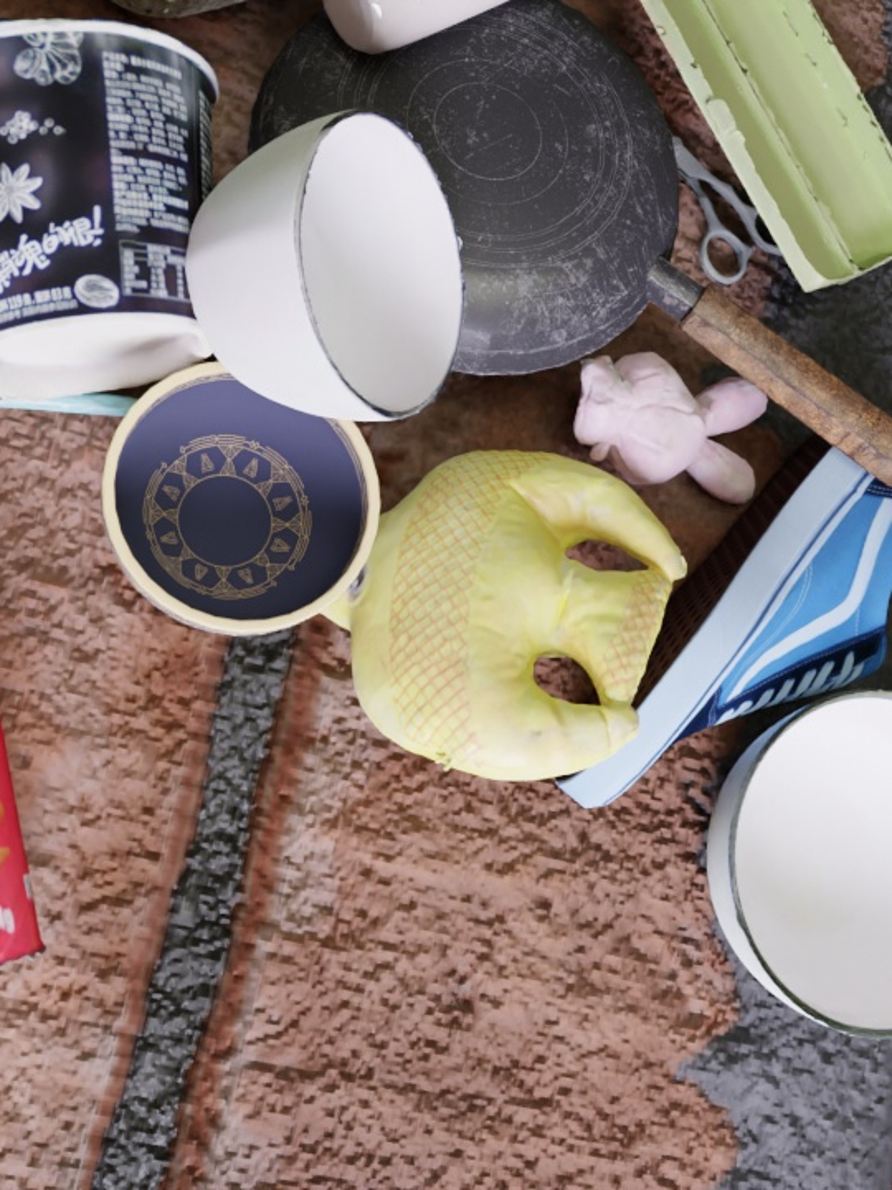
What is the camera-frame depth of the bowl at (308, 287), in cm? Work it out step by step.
Edge pixels: (330, 114), (330, 419)
True size parallel to the image plane: about 11.8 cm
Size in pixels = 419 - 114 = 305 px
Focal length: about 1520 px
Distance = focal length * true size / size in pixels = 1520 * 11.8 / 305 = 58.8 cm
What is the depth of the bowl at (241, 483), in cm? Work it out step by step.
Edge pixels: (102, 499), (381, 499)
True size parallel to the image plane: about 11.8 cm
Size in pixels = 381 - 102 = 279 px
Distance = focal length * true size / size in pixels = 1520 * 11.8 / 279 = 64.3 cm
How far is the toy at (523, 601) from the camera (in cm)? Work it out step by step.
Edge pixels: (327, 615), (664, 615)
True size parallel to the image plane: about 14.6 cm
Size in pixels = 664 - 327 = 337 px
Distance = focal length * true size / size in pixels = 1520 * 14.6 / 337 = 65.9 cm
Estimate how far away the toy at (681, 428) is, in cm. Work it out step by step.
Edge pixels: (580, 371), (766, 410)
True size parallel to the image plane: about 9.1 cm
Size in pixels = sqrt((766 - 580)^2 + (410 - 371)^2) = 190 px
Distance = focal length * true size / size in pixels = 1520 * 9.1 / 190 = 72.8 cm
